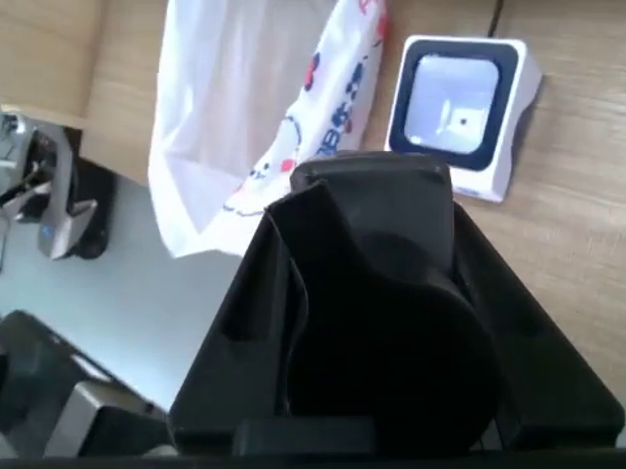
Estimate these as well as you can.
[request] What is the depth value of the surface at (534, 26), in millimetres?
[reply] ~340 millimetres
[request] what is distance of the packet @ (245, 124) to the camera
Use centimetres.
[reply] ~47 centimetres
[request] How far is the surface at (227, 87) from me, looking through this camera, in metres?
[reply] ~0.45 metres
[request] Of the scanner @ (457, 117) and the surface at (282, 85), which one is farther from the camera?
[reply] The surface at (282, 85)
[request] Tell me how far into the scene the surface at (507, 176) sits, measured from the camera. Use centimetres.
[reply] ~34 centimetres
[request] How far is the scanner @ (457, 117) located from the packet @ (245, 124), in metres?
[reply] ~0.24 metres
